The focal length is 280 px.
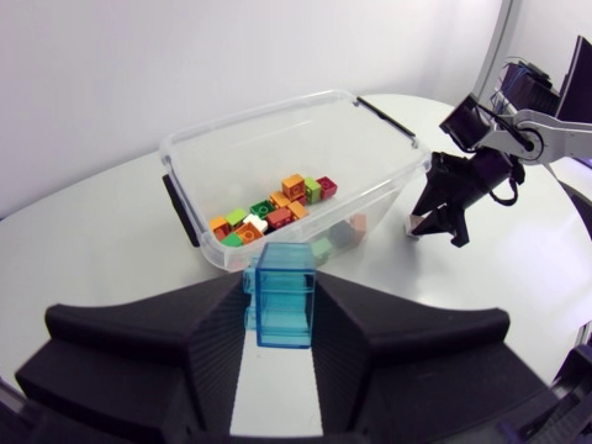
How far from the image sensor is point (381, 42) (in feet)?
2.204

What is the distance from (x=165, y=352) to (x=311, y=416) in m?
0.320

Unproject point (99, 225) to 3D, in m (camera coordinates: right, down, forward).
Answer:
(-0.343, 0.012, 0.403)

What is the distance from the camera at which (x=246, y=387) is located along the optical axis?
0.951 feet

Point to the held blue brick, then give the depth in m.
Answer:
(285, 296), 0.099 m

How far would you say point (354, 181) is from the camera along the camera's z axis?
19.01 inches

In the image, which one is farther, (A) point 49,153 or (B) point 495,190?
(B) point 495,190

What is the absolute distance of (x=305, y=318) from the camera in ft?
0.323

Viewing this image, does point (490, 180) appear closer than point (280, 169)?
Yes

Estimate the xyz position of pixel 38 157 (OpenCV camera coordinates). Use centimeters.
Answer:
(-51.0, -11.8, 36.9)

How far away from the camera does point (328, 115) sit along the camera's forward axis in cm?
40.4

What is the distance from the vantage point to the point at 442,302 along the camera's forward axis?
1.247 feet

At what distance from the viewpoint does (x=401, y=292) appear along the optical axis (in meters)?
0.388

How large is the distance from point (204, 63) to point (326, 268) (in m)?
0.446

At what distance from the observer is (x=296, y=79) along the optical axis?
62.4cm

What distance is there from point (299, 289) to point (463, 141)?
323 millimetres

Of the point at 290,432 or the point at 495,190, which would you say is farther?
the point at 495,190

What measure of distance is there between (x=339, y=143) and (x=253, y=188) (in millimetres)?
162
